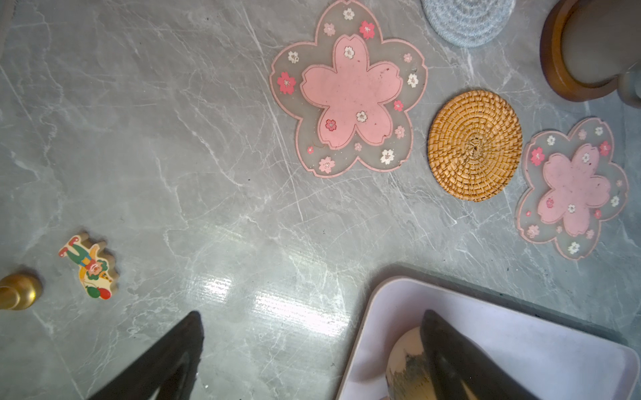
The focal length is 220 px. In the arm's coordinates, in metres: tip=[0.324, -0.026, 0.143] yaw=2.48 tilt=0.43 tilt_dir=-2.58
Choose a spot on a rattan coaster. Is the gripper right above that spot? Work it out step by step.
Rattan coaster: at (475, 145)
Spot straight below the gripper: (293, 241)
Gap right in the picture: about 0.191 m
Gap up in the picture: about 0.089 m
Picture right, in the arm's axes = (cos(yaw), sin(yaw)) = (cos(2.48), sin(2.48)) = (-0.789, 0.614)
Picture up, in the arm's axes = (-sin(yaw), cos(yaw)) = (-0.614, -0.789)
Move = gap right * picture right + gap up * picture up = 0.191 * (-0.789, 0.614) + 0.089 * (-0.614, -0.789) = (-0.205, 0.047) m
New position = tip + move = (0.324, -0.026) + (-0.205, 0.047) = (0.119, 0.021) m
Length of the move = sqrt((-0.205)^2 + 0.047^2) = 0.210 m
Lined up (within 0.02 m)? 0.210 >= 0.02, so no
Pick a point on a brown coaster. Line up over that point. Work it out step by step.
Brown coaster: at (555, 69)
Spot straight below the gripper: (293, 241)
Gap right in the picture: about 0.277 m
Gap up in the picture: about 0.164 m
Picture right, in the arm's axes = (cos(yaw), sin(yaw)) = (cos(2.48), sin(2.48)) = (-0.789, 0.614)
Picture up, in the arm's axes = (-sin(yaw), cos(yaw)) = (-0.614, -0.789)
Move = gap right * picture right + gap up * picture up = 0.277 * (-0.789, 0.614) + 0.164 * (-0.614, -0.789) = (-0.319, 0.041) m
New position = tip + move = (0.324, -0.026) + (-0.319, 0.041) = (0.005, 0.015) m
Length of the move = sqrt((-0.319)^2 + 0.041^2) = 0.322 m
Lined up already (within 0.02 m)? 0.322 >= 0.02, so no
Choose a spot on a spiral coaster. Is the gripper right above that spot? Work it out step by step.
Spiral coaster: at (468, 21)
Spot straight below the gripper: (293, 241)
Gap right in the picture: about 0.175 m
Gap up in the picture: about 0.203 m
Picture right, in the arm's axes = (cos(yaw), sin(yaw)) = (cos(2.48), sin(2.48)) = (-0.789, 0.614)
Picture up, in the arm's axes = (-sin(yaw), cos(yaw)) = (-0.614, -0.789)
Move = gap right * picture right + gap up * picture up = 0.175 * (-0.789, 0.614) + 0.203 * (-0.614, -0.789) = (-0.263, -0.053) m
New position = tip + move = (0.324, -0.026) + (-0.263, -0.053) = (0.061, -0.079) m
Length of the move = sqrt((-0.263)^2 + (-0.053)^2) = 0.268 m
Lined up (within 0.02 m)? 0.268 >= 0.02, so no
